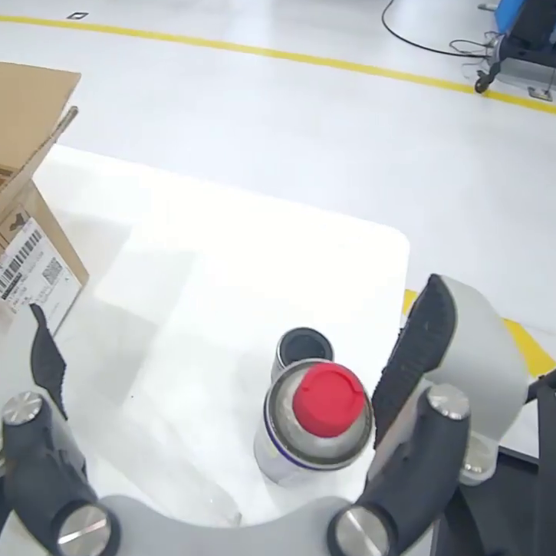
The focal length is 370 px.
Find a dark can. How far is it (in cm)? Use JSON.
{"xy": [304, 347], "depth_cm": 33.4}
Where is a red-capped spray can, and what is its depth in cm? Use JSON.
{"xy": [325, 407], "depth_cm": 18.5}
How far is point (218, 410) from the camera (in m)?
0.367
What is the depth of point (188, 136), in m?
1.692
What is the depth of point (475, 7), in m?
2.542
